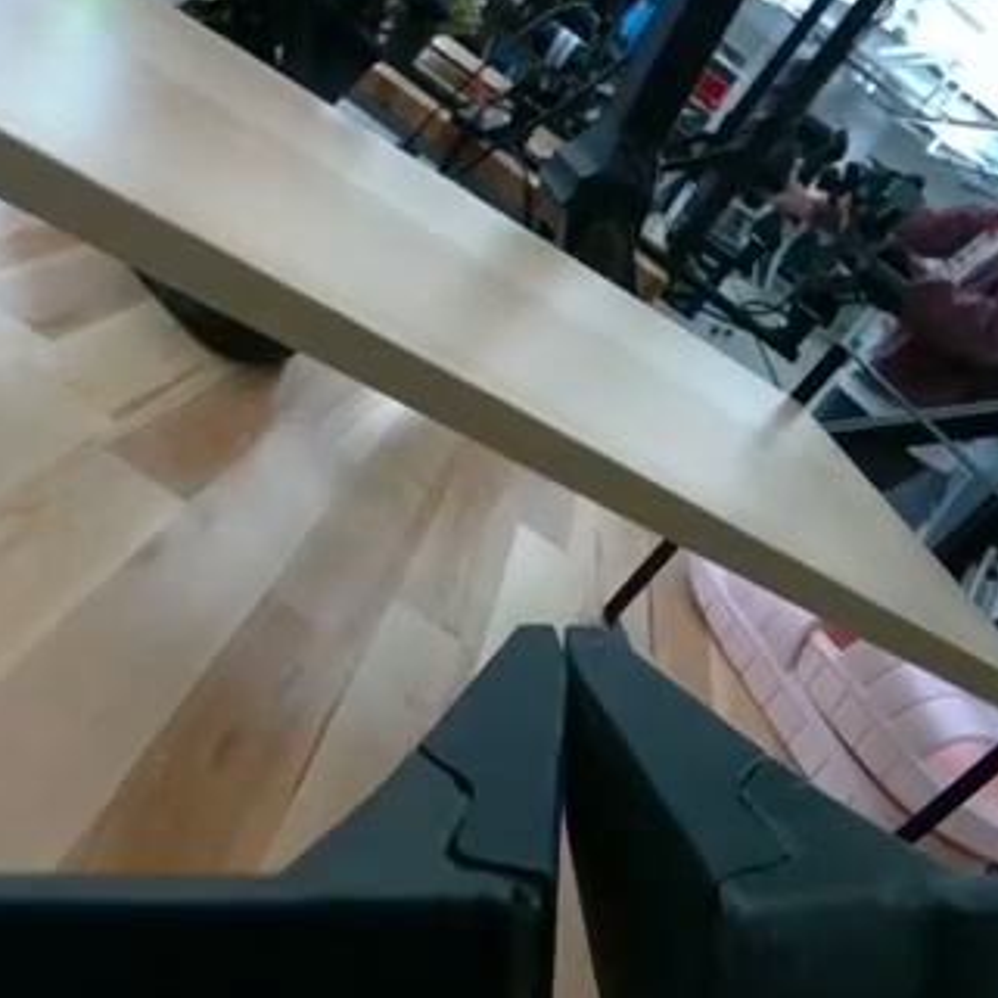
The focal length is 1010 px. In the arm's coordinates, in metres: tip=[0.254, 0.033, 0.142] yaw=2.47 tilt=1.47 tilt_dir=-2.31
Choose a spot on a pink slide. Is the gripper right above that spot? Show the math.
Pink slide: at (884, 729)
Spot straight below the gripper: below the image
Gap right in the image ≈ 0.291 m
Gap up in the image ≈ 0.294 m
Image right, in the arm's axes = (cos(yaw), sin(yaw)) = (cos(2.47), sin(2.47)) = (-0.783, 0.622)
Image up, in the arm's axes = (-sin(yaw), cos(yaw)) = (-0.622, -0.783)
Move = gap right × image right + gap up × image up = 0.291 × (-0.783, 0.622) + 0.294 × (-0.622, -0.783) = (-0.411, -0.049) m
New position = tip + move = (0.254, 0.033) + (-0.411, -0.049) = (-0.157, -0.016) m
Distance to move = √((-0.411)² + (-0.049)²) = 0.414 m
Lined up (within 0.02 m)? 0.414 ≥ 0.02, so no
